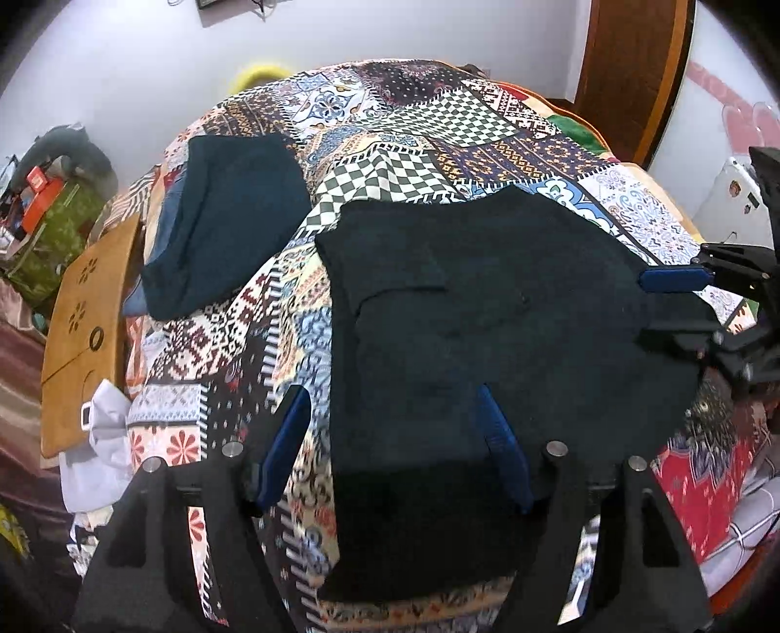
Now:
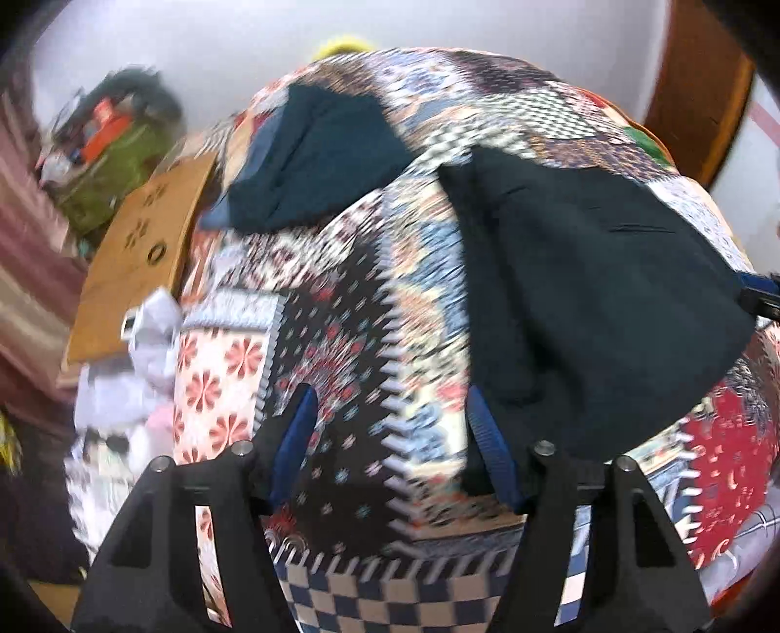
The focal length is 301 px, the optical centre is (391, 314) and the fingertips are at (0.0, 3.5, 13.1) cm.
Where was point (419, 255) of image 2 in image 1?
[298, 356]
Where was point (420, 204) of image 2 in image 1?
[303, 284]
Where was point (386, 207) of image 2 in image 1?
[275, 287]
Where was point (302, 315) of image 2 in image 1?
[222, 406]
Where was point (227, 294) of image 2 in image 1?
[156, 389]
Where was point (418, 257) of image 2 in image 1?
[297, 358]
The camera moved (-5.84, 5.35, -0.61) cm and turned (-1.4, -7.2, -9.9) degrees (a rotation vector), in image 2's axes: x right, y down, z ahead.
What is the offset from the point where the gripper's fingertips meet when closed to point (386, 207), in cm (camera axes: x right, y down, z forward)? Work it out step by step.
In image 1: (275, 287)
Lens distortion: too large to triangulate
Estimated depth ≈ 26.3 cm
Right of the camera ≈ -0.5 cm
Down from the camera ≈ -9.8 cm
Offset = (right, down, depth) - fingertips = (-0.5, -9.8, 26.3) - (0.0, 3.5, 13.1) = (-0.5, -13.3, 13.2) cm
Between the fingers? no
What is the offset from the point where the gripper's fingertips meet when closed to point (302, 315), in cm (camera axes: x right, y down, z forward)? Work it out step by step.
In image 1: (222, 406)
Lens distortion: too large to triangulate
Estimated depth ≈ 26.6 cm
Right of the camera ≈ -8.1 cm
Down from the camera ≈ 0.1 cm
Offset = (right, down, depth) - fingertips = (-8.1, 0.1, 26.6) - (0.0, 3.5, 13.1) = (-8.1, -3.4, 13.5) cm
Between the fingers? no
